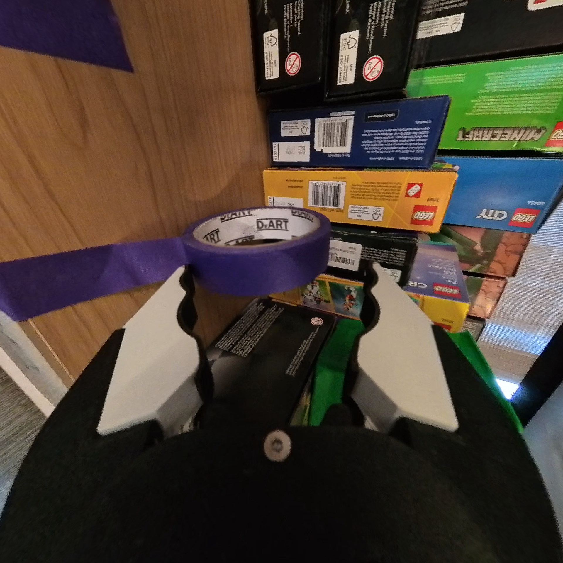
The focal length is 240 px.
Input: What is the depth value of the point at x=531, y=40?
Output: 0.207 m, roughly.
Input: What is the depth value of the point at x=94, y=76?
Output: 0.103 m, roughly.
Input: What is the depth value of the point at x=210, y=90?
Output: 0.157 m, roughly.
